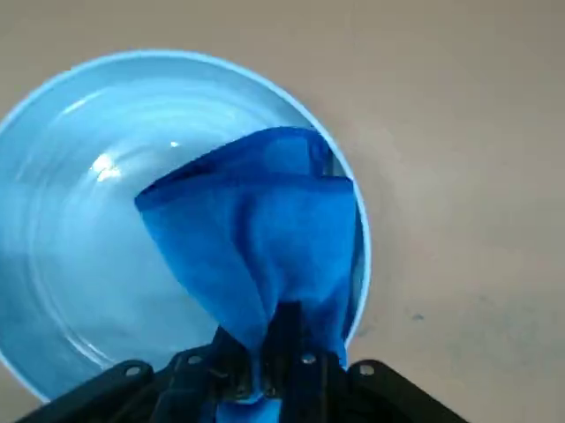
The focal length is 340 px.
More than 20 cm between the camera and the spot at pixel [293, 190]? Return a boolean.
false
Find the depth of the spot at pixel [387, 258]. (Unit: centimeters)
About 19.4 cm.
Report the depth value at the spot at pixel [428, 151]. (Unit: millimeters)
Estimated at 188 mm.
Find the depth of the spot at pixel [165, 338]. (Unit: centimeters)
Maybe 18.8 cm.
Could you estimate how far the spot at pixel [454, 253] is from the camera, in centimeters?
19.5 cm or so.
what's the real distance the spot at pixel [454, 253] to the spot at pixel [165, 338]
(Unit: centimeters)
I'd say 17.0 cm.
